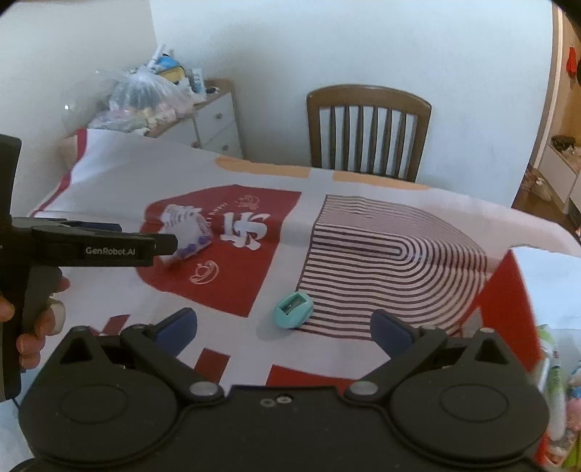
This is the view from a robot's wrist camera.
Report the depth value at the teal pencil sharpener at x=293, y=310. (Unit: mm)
Around 232 mm.
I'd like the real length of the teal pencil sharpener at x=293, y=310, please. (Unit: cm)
Around 3.9 cm long.
